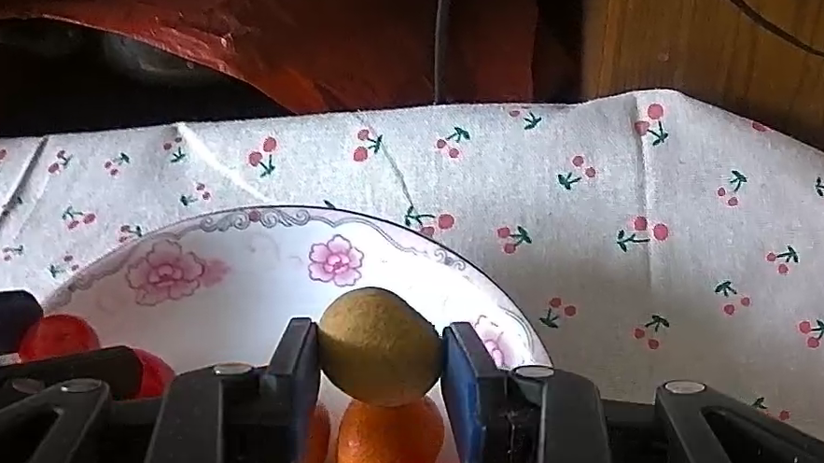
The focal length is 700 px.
<question>Suppose a fan blew on the cherry-print cloth @ (666, 237) from the side that faces away from the centre of the picture. Which way would it get pushed, right or left?</question>
<answer>Left.</answer>
<question>For a grab at the centre of this view, which way should the robot correct to get the cherry-print cloth @ (666, 237), right or left?</question>
<answer>Right.</answer>
